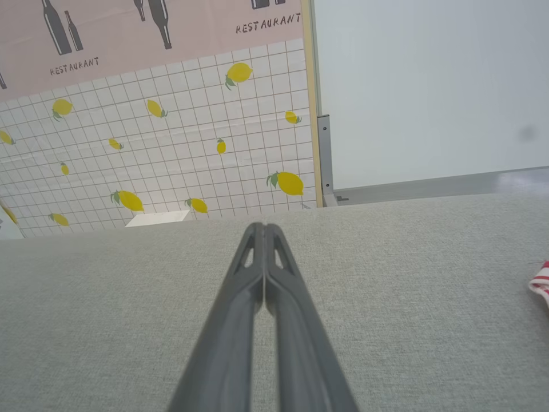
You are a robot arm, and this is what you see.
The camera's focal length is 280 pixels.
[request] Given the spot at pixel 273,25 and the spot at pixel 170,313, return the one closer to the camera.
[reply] the spot at pixel 170,313
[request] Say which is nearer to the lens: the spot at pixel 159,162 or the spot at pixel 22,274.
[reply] the spot at pixel 22,274
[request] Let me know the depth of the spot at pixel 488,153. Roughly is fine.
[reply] 107 cm
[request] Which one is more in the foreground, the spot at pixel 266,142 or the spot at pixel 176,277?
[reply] the spot at pixel 176,277
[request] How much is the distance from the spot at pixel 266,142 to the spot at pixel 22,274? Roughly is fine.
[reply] 70 cm
